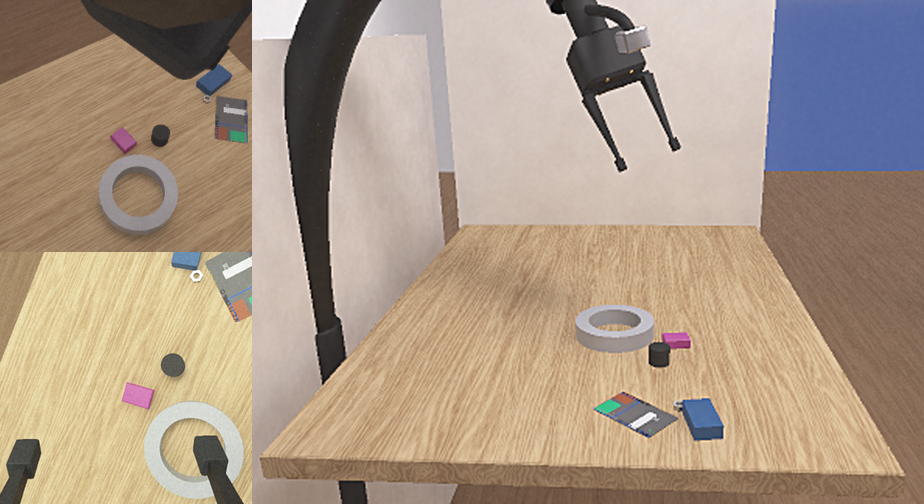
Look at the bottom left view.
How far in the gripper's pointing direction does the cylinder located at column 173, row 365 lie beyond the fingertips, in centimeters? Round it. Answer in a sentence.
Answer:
Only counting the approach direction, the cylinder located at column 173, row 365 is forward of the fingertip plane by 22 cm.
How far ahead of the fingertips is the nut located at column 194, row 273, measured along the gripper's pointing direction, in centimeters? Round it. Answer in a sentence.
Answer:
The fingertips would draw level with the nut located at column 194, row 273 after a forward move of 29 cm.
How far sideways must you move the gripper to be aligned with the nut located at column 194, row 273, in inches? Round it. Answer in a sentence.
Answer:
Taken left-right from the claw, the nut located at column 194, row 273 is located 4 in to the right.
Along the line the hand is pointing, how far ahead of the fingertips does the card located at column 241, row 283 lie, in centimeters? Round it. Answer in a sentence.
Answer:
Only counting the approach direction, the card located at column 241, row 283 is forward of the fingertip plane by 27 cm.
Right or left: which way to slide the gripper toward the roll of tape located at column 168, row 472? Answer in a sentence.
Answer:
Measured against the claw, the roll of tape located at column 168, row 472 lies right.
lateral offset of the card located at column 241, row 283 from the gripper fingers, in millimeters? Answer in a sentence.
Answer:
To line the gripper up with the card located at column 241, row 283, it needs to move 155 mm to the right.
